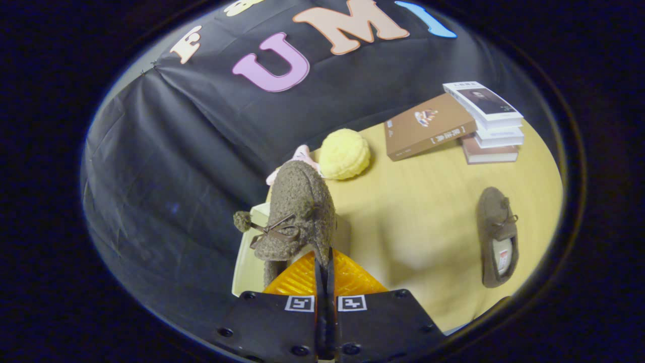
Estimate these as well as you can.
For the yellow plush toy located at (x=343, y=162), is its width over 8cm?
Yes

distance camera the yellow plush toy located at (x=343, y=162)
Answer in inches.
16.9in

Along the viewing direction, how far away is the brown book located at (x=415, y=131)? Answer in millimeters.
377mm

